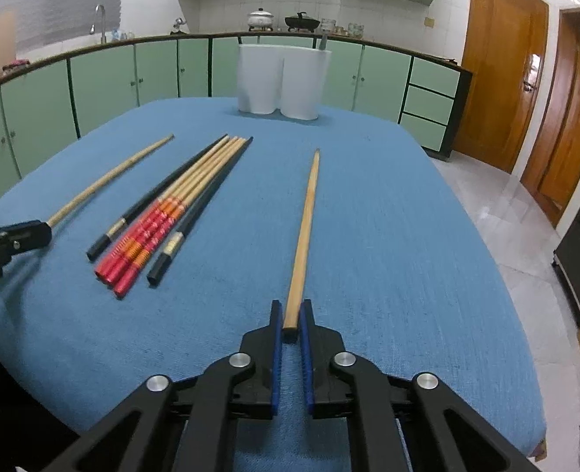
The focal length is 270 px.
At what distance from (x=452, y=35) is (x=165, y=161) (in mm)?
2651

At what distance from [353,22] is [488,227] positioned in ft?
6.701

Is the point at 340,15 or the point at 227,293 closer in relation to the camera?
the point at 227,293

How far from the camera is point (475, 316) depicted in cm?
13.6

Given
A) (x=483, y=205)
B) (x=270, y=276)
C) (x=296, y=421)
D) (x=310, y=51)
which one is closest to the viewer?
(x=296, y=421)

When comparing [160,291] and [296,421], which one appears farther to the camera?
[160,291]

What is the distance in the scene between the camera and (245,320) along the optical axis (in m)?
0.127

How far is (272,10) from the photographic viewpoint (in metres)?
1.912

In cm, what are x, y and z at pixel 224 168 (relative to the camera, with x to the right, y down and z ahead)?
(-6.2, -6.4, 24.3)

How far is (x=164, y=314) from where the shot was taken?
0.404ft

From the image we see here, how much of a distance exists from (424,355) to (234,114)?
430 mm

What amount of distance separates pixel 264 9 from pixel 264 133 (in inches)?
103.12

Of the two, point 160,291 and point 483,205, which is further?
point 483,205

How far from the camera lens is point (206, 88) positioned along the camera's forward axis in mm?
2070

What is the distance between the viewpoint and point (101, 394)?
0.084 m

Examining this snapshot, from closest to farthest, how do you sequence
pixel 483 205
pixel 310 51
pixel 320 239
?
pixel 320 239, pixel 310 51, pixel 483 205

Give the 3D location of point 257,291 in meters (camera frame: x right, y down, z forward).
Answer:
(-0.017, 0.030, 0.142)

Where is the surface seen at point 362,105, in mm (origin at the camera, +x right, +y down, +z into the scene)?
(555, -995, 1821)

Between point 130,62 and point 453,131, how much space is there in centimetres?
232.0

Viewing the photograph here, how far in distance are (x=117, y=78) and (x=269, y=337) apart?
5.912 feet

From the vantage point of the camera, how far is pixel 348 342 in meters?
0.122

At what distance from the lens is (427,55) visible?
4.611ft

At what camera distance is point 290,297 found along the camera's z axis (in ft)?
0.440
